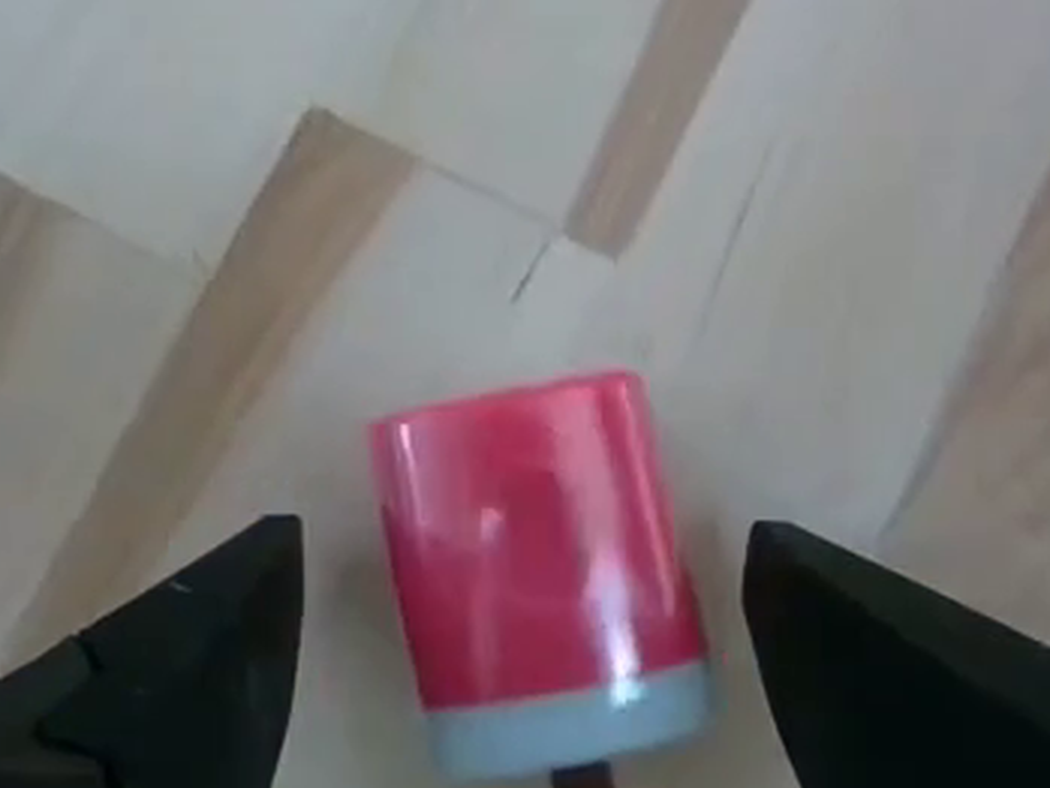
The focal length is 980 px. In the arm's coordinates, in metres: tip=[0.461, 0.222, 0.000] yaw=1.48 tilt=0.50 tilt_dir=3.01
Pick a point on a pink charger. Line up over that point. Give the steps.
Pink charger: pixel (558, 645)
Going straight down, the gripper lands at: (530, 558)
Gap right in the image ≈ 0.002 m
Gap up in the image ≈ -0.009 m
Image right, in the arm's axes = (cos(yaw), sin(yaw)) = (cos(1.48), sin(1.48)) = (0.091, 0.996)
Image up, in the arm's axes = (-sin(yaw), cos(yaw)) = (-0.996, 0.091)
Move = gap right × image right + gap up × image up = 0.002 × (0.091, 0.996) + (-0.009) × (-0.996, 0.091) = (0.009, 0.001) m
Target = tip + move = (0.461, 0.222) + (0.009, 0.001) = (0.470, 0.223) m
Distance to move = √(0.009² + 0.001²) = 0.009 m
Lined up to begin with (within 0.02 m)? 0.009 < 0.02, so yes
